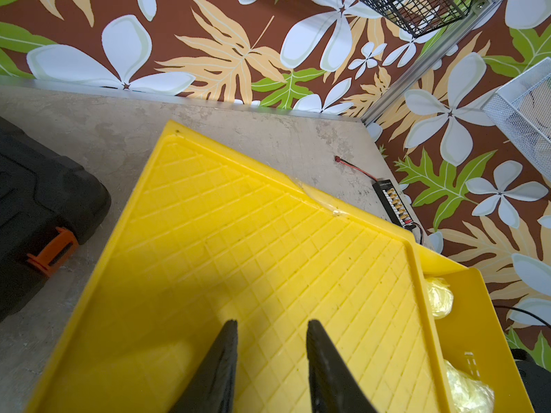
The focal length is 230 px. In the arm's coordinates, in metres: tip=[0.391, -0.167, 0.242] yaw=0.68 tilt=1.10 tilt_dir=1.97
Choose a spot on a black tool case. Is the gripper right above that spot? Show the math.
Black tool case: pixel (27, 205)
Going straight down, the gripper lands at: (264, 335)
Error right in the picture ≈ -0.157 m
Error up in the picture ≈ 0.095 m
Picture right, in the arm's axes = (cos(yaw), sin(yaw)) = (cos(0.68), sin(0.68)) = (0.778, 0.629)
Picture up, in the arm's axes = (-sin(yaw), cos(yaw)) = (-0.629, 0.778)
Move = error right × picture right + error up × picture up = -0.157 × (0.778, 0.629) + 0.095 × (-0.629, 0.778) = (-0.182, -0.025) m
New position = tip + move = (0.391, -0.167) + (-0.182, -0.025) = (0.209, -0.192) m
Distance to move = √((-0.182)² + (-0.025)²) = 0.184 m
Lined up (within 0.02 m)? 0.184 ≥ 0.02, so no
